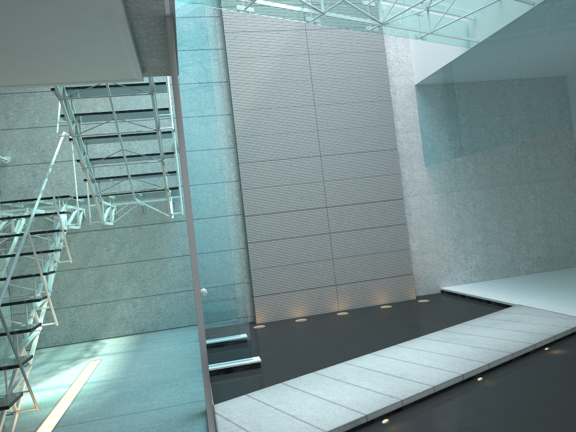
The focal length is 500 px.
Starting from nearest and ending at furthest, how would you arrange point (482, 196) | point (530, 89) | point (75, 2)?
point (75, 2) → point (530, 89) → point (482, 196)

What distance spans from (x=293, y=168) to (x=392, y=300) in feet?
6.56

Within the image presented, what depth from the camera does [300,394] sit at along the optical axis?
3.06m

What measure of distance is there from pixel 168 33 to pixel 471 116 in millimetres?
3996

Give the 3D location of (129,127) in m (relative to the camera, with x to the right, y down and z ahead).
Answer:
(-1.83, -0.82, 5.75)

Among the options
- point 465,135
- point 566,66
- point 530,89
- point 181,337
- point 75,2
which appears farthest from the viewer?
point 465,135

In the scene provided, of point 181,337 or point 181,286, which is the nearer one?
point 181,337

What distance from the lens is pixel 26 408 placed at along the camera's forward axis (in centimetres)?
342

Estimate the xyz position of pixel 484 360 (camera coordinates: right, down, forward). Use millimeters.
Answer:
(1301, 1073, 3299)

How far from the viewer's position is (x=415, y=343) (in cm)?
390

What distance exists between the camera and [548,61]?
4.18 meters

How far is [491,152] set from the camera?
667 cm

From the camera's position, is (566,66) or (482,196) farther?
(482,196)

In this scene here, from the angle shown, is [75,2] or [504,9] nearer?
[75,2]

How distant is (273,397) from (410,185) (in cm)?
398

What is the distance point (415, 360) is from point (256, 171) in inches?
120

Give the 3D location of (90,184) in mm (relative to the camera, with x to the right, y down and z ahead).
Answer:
(-1689, -124, 4270)

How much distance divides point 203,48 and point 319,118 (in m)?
2.24

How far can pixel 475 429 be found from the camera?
2.46 meters

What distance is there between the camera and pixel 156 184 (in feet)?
18.9

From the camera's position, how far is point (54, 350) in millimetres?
5232

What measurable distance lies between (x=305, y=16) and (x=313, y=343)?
9.30 ft

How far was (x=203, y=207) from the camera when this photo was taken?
399cm
